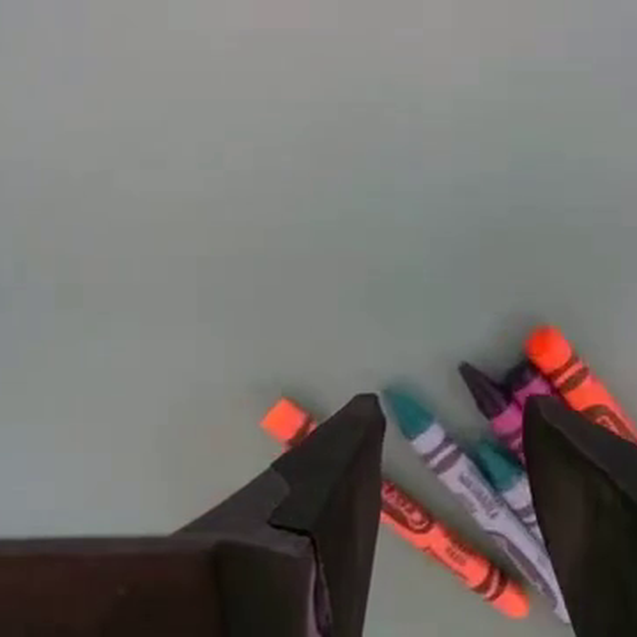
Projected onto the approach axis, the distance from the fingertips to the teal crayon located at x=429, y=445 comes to 1.6 cm.
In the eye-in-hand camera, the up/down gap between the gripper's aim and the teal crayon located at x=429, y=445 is 1.4 cm down.
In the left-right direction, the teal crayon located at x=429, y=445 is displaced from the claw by 0.4 cm left.
